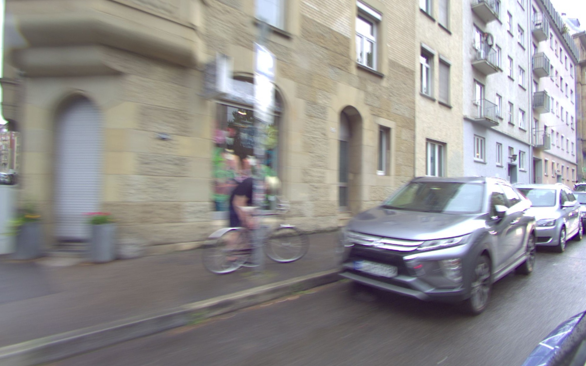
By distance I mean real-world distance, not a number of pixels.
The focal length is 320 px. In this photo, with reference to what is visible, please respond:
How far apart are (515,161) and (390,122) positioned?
1375 centimetres

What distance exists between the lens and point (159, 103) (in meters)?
5.97

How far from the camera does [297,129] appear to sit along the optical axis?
823 cm

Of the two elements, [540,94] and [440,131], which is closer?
[440,131]

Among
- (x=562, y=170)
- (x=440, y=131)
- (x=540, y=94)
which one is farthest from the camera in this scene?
(x=562, y=170)

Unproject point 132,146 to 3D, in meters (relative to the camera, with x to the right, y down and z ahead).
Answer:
(-2.81, -0.62, 5.65)

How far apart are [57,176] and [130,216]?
171 centimetres

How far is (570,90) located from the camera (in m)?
33.2

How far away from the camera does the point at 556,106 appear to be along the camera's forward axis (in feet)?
94.1

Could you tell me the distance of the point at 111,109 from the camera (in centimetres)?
560

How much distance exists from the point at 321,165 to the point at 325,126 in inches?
40.6

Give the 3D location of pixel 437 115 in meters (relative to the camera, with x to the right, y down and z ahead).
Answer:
(5.96, -2.68, 13.43)

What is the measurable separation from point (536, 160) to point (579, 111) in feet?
56.4

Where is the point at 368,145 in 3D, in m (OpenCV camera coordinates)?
(2.36, -1.15, 10.19)

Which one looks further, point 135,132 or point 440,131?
point 440,131

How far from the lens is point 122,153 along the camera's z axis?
5.58 meters

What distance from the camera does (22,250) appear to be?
5267mm

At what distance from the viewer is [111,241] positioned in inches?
210

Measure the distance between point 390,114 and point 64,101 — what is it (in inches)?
359

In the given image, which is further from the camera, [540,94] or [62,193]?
[540,94]

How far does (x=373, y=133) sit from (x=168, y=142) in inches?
260

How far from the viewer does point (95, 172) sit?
5862mm

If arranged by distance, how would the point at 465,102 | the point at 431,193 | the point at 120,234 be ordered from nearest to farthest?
the point at 120,234
the point at 431,193
the point at 465,102
